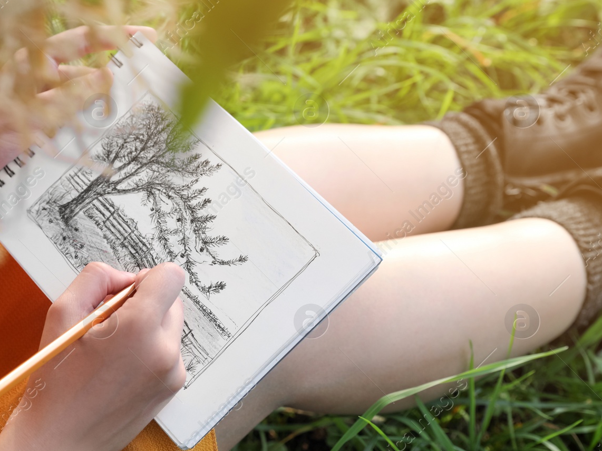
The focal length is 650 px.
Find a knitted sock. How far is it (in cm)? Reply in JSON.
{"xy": [591, 246], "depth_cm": 61.0}
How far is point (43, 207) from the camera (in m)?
0.518
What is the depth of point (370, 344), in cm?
54.4
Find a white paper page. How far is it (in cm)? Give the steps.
Location: (189, 226)
Edge pixels: (54, 138), (314, 324)
Apparent size = √((314 - 54)² + (324 - 138)²) = 320 px
Actual size ≈ 24.3 cm
Depth = focal length × actual size / apparent size = 650 × 24.3 / 320 = 49.4 cm
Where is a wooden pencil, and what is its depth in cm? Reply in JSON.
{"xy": [46, 354], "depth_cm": 39.8}
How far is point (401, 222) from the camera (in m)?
0.642
